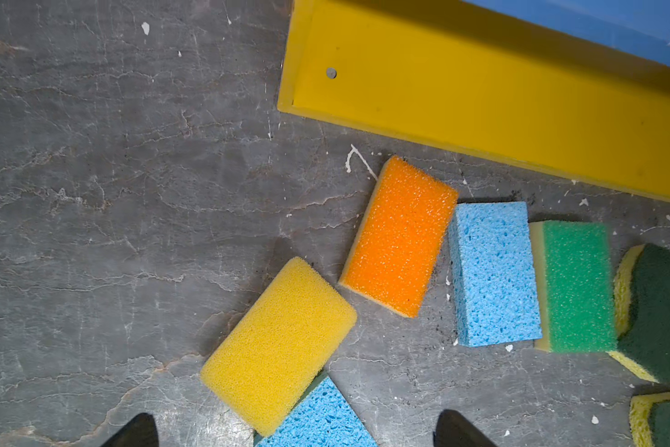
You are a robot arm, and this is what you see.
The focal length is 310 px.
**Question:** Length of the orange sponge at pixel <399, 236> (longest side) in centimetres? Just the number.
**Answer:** 11.5

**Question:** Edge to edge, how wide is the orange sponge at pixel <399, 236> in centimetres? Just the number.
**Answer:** 7.3

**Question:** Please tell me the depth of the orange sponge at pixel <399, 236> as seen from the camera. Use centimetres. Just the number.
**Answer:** 26.1

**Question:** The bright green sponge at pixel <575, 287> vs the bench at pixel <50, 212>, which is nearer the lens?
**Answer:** bench

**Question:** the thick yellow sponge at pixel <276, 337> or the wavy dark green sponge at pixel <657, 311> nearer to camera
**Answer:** thick yellow sponge

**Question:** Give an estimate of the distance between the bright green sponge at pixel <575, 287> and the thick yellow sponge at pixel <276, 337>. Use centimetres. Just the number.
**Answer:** 28.0

